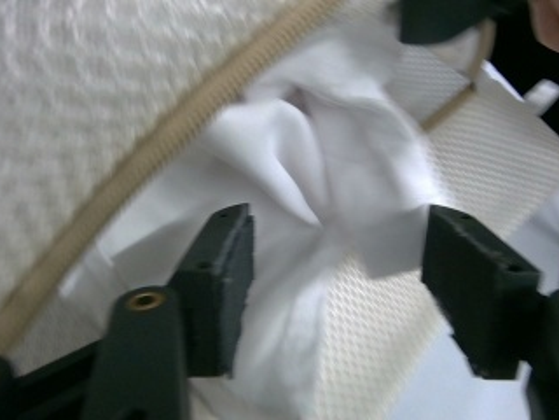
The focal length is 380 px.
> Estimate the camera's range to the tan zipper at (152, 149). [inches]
3.7
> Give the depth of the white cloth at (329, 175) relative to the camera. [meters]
0.116
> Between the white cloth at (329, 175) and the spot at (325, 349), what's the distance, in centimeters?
5.2
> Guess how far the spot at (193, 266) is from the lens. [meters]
0.073
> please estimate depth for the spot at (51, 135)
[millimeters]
105
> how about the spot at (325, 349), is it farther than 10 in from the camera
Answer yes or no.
No
